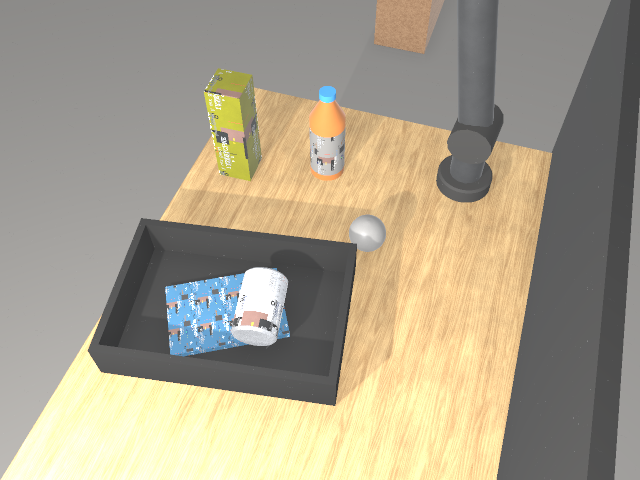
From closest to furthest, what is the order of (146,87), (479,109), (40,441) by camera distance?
(40,441) < (479,109) < (146,87)

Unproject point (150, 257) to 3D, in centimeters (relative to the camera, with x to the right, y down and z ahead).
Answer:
(-30.5, 3.1, 118.2)

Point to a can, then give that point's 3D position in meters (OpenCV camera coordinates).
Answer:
(260, 306), at (-0.093, 0.104, 1.027)

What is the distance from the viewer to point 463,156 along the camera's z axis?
1.18 metres

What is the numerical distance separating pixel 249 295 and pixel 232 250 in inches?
5.83

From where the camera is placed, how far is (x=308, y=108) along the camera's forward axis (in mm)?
1423

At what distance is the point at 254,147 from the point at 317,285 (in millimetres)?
311

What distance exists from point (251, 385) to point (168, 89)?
2.11 m

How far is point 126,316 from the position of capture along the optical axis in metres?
1.10

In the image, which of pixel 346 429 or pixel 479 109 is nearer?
pixel 346 429

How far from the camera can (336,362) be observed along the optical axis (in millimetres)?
981

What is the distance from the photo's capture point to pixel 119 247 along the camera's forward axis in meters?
2.34

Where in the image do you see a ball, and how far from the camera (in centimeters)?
(367, 233), 114.4 centimeters

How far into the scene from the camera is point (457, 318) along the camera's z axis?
43.68 inches

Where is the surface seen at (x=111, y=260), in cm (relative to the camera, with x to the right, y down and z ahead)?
(-73.2, 7.2, 230.6)

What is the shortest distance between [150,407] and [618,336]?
2.320 feet

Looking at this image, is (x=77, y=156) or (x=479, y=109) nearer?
(x=479, y=109)

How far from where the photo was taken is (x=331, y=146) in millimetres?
1223

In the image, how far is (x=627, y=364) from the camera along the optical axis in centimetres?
205.3
